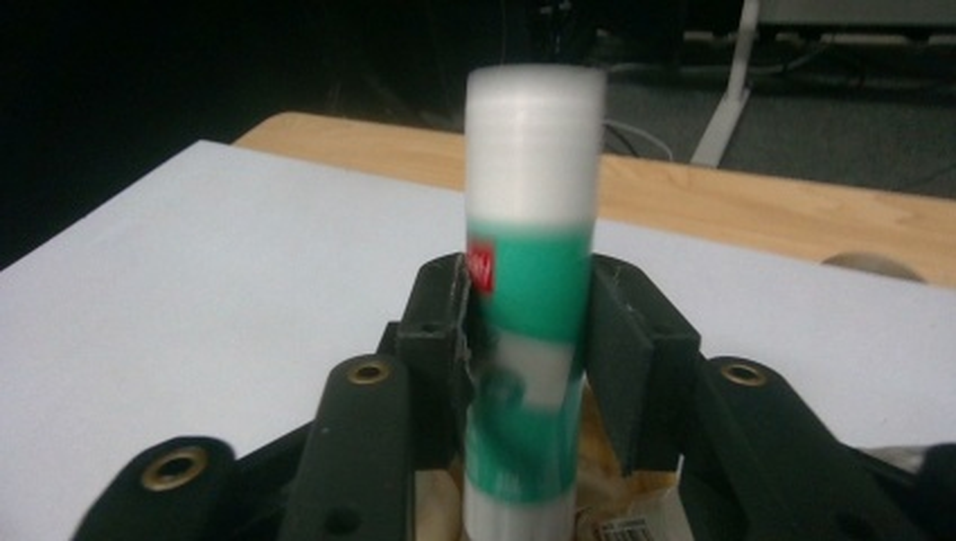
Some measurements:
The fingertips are 5 inches off the table.
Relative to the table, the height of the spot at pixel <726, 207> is 0 inches.
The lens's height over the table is 8 inches.
